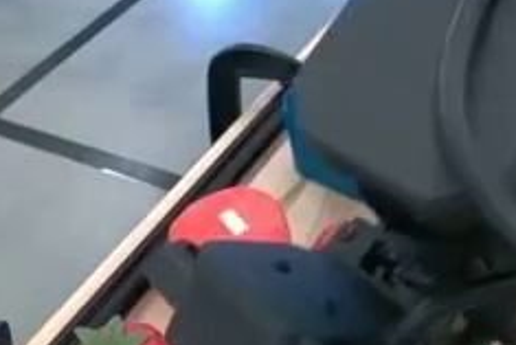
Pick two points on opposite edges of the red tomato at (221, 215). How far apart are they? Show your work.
True span ~ 6.9 cm
Edges: (178, 217), (283, 214)
Apparent span = sqrt((283 - 178)**2 + (217 - 214)**2) = 105 px
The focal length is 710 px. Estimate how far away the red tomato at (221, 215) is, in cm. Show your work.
Distance = focal length * true span / apparent span = 710 * 6.9 / 105 = 46.7 cm
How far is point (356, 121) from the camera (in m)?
0.158
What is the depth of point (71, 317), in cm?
47.3
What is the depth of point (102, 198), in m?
1.852
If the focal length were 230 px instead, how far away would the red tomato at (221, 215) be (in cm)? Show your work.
Distance = focal length * true span / apparent span = 230 * 6.9 / 105 = 15.1 cm
